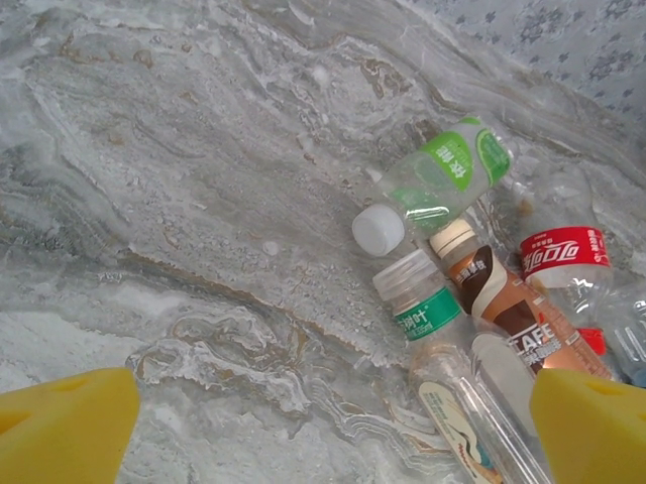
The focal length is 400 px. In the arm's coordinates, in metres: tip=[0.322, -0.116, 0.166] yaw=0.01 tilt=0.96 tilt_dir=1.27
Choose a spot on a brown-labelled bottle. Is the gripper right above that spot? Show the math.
Brown-labelled bottle: at (505, 304)
Spot straight below the gripper: (226, 416)
Offset right in the image ≈ 0.172 m
Offset up in the image ≈ 0.071 m
Image right, in the arm's axes = (cos(yaw), sin(yaw)) = (cos(0.01), sin(0.01)) = (1.000, 0.010)
Image up, in the arm's axes = (-sin(yaw), cos(yaw)) = (-0.010, 1.000)
Move = offset right · image right + offset up · image up = 0.172 · (1.000, 0.010) + 0.071 · (-0.010, 1.000) = (0.171, 0.073) m
New position = tip + move = (0.322, -0.116) + (0.171, 0.073) = (0.493, -0.043) m
Distance to move = √(0.171² + 0.073²) = 0.186 m
Lined up (within 0.02 m)? 0.186 ≥ 0.02, so no
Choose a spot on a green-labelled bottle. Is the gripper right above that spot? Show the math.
Green-labelled bottle: at (444, 176)
Spot straight below the gripper: (226, 416)
Offset right in the image ≈ 0.119 m
Offset up in the image ≈ 0.149 m
Image right, in the arm's axes = (cos(yaw), sin(yaw)) = (cos(0.01), sin(0.01)) = (1.000, 0.010)
Image up, in the arm's axes = (-sin(yaw), cos(yaw)) = (-0.010, 1.000)
Move = offset right · image right + offset up · image up = 0.119 · (1.000, 0.010) + 0.149 · (-0.010, 1.000) = (0.118, 0.150) m
New position = tip + move = (0.322, -0.116) + (0.118, 0.150) = (0.440, 0.034) m
Distance to move = √(0.118² + 0.150²) = 0.191 m
Lined up (within 0.02 m)? 0.191 ≥ 0.02, so no
